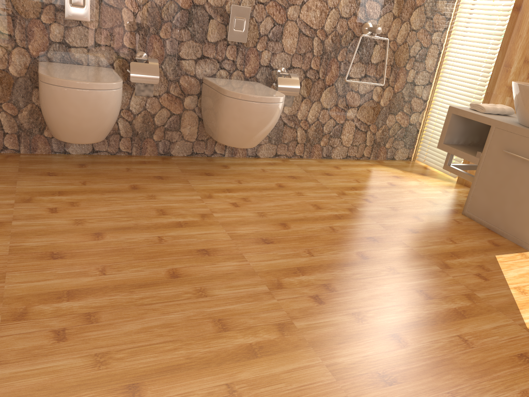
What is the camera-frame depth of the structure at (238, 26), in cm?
269.7
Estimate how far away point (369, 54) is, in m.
2.997
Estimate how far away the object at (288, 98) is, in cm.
289.3
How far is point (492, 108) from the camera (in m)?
2.719
